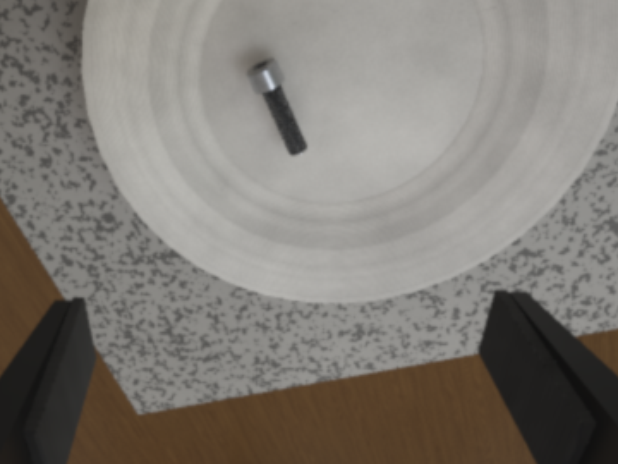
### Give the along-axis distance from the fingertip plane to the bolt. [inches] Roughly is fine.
About 4 inches.

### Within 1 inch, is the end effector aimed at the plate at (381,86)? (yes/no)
No.

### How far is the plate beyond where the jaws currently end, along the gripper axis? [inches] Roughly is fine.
About 4 inches.

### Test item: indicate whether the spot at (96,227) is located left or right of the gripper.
Left.

